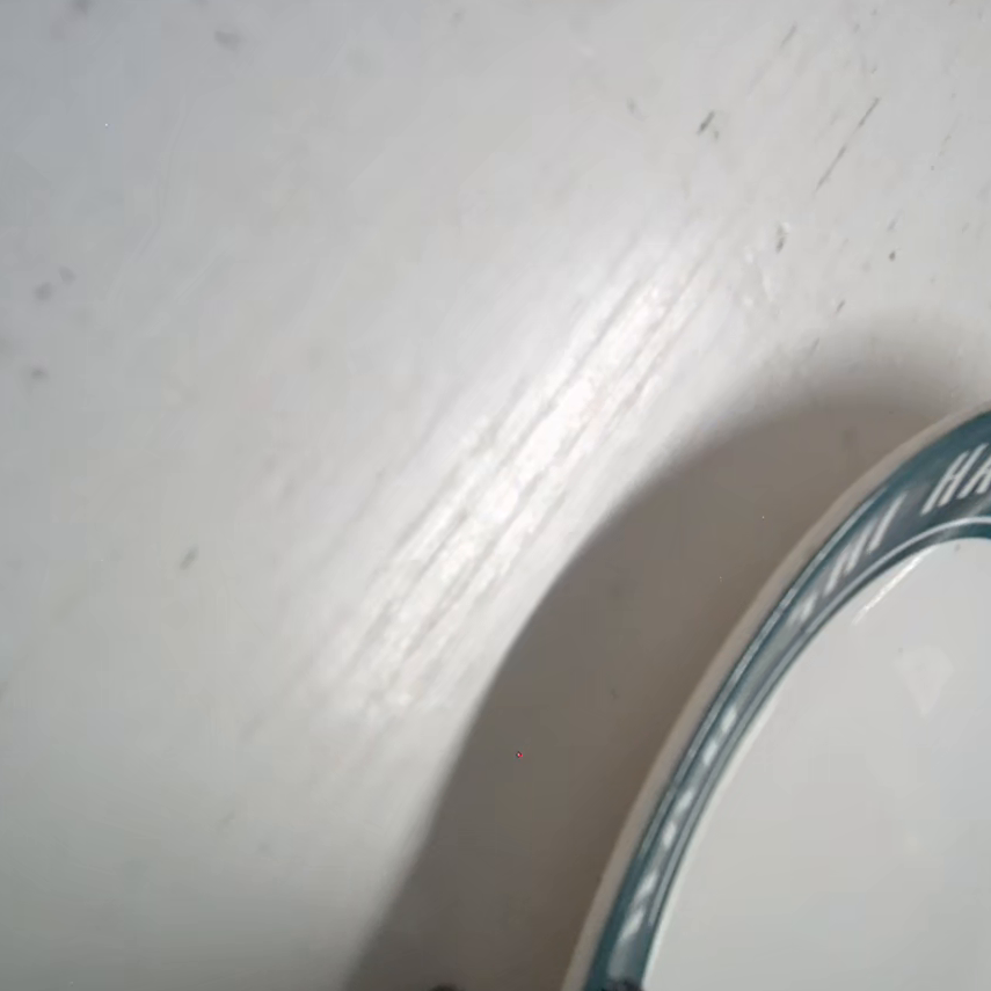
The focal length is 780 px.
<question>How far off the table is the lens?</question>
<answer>69 mm</answer>
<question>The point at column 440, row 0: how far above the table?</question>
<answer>0 mm</answer>
